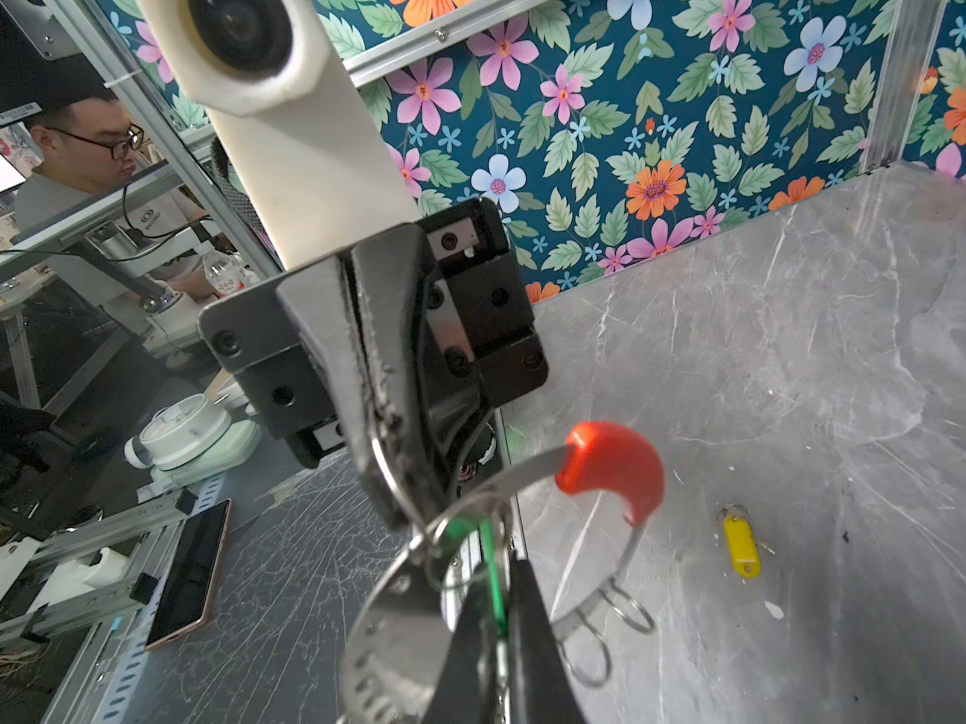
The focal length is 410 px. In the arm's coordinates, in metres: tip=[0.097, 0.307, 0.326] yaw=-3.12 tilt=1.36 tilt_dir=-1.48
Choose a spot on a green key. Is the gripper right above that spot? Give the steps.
Green key: pixel (491, 565)
Going straight down, the gripper lands at: (495, 581)
Error right in the picture ≈ 0.003 m
Error up in the picture ≈ -0.003 m
Picture right, in the arm's axes = (cos(yaw), sin(yaw)) = (cos(-3.12), sin(-3.12)) = (-1.000, -0.022)
Picture up, in the arm's axes = (-sin(yaw), cos(yaw)) = (0.022, -1.000)
Move = error right × picture right + error up × picture up = 0.003 × (-1.000, -0.022) + (-0.003) × (0.022, -1.000) = (-0.003, 0.003) m
Target = tip + move = (0.097, 0.307) + (-0.003, 0.003) = (0.094, 0.310) m
Distance to move = √((-0.003)² + 0.003²) = 0.004 m
Lined up (within 0.02 m)? 0.004 < 0.02, so yes
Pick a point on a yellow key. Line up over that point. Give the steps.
Yellow key: pixel (742, 544)
Going straight down, the gripper lands at: (495, 581)
Error right in the picture ≈ 0.125 m
Error up in the picture ≈ 0.131 m
Picture right, in the arm's axes = (cos(yaw), sin(yaw)) = (cos(-3.12), sin(-3.12)) = (-1.000, -0.022)
Picture up, in the arm's axes = (-sin(yaw), cos(yaw)) = (0.022, -1.000)
Move = error right × picture right + error up × picture up = 0.125 × (-1.000, -0.022) + 0.131 × (0.022, -1.000) = (-0.122, -0.134) m
Target = tip + move = (0.097, 0.307) + (-0.122, -0.134) = (-0.025, 0.173) m
Distance to move = √((-0.122)² + (-0.134)²) = 0.181 m
Lined up before the move (within 0.02 m)? 0.181 ≥ 0.02, so no
